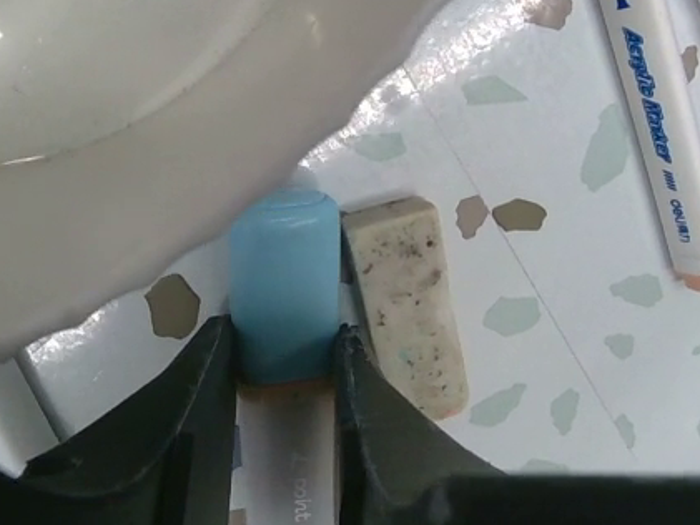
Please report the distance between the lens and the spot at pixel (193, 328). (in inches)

5.9 inches

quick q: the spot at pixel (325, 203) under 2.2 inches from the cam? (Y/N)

N

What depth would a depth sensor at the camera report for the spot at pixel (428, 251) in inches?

5.6 inches

